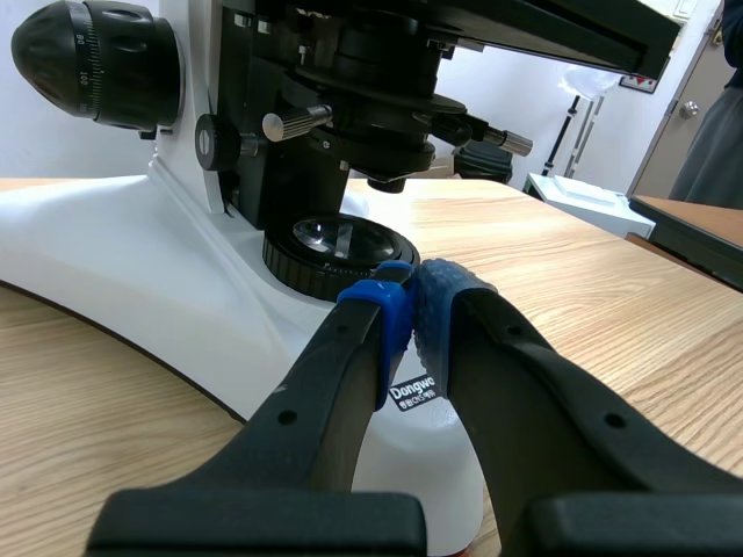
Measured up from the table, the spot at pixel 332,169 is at 0.105 m.
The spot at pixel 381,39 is 0.161 m above the table.
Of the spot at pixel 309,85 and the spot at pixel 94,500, the spot at pixel 94,500 is lower.
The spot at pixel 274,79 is 0.139 m above the table.
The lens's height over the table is 0.161 m.
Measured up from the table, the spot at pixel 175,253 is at 0.060 m.
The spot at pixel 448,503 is 0.030 m above the table.
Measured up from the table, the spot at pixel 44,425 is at 0.000 m.
